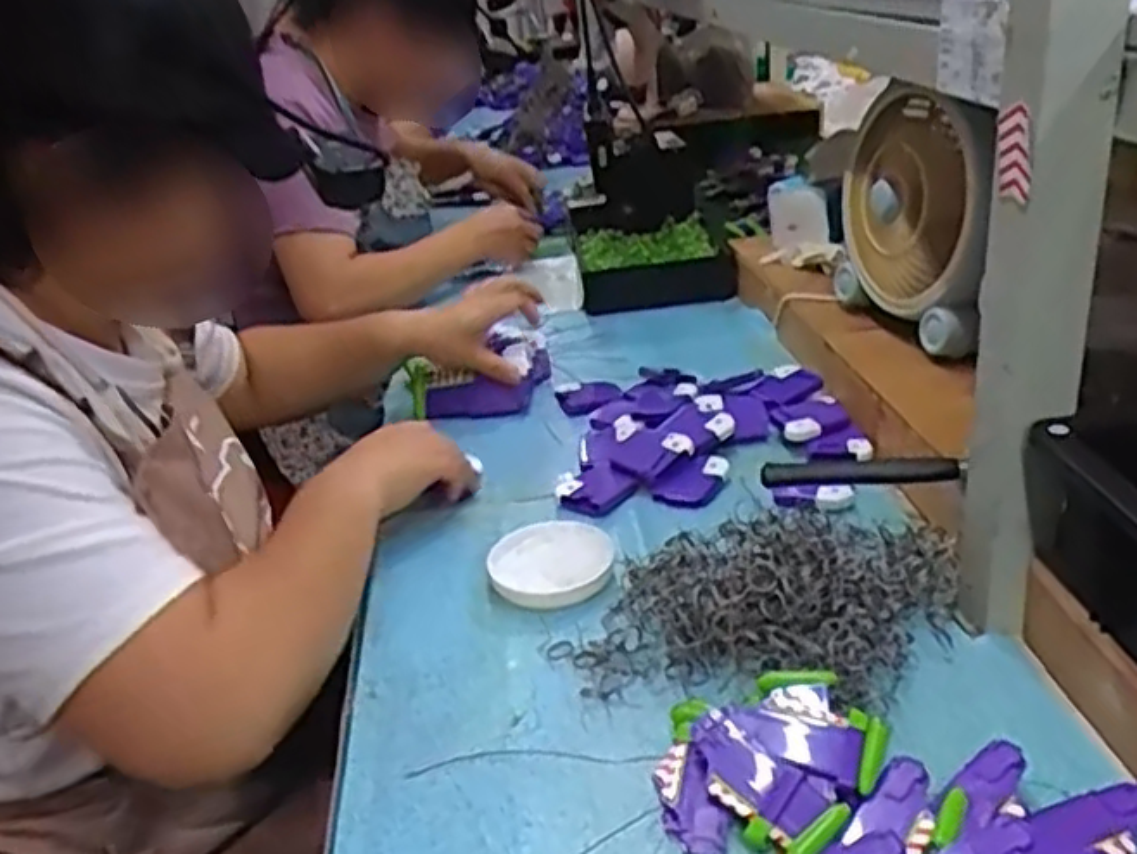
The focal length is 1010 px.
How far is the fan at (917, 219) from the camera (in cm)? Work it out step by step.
Opposite edges: (947, 96), (924, 352)
Actual span ≈ 22.7 cm
Apparent span = √((947 − 924)² + (352 − 96)²) = 257 px
Depth = focal length × actual span / apparent span = 1010 × 22.7 / 257 = 89.2 cm
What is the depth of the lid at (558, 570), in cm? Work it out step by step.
Opposite edges: (485, 564), (614, 564)
Actual span ≈ 9.3 cm
Apparent span = 614 − 485 = 129 px
Depth = focal length × actual span / apparent span = 1010 × 9.3 / 129 = 72.8 cm
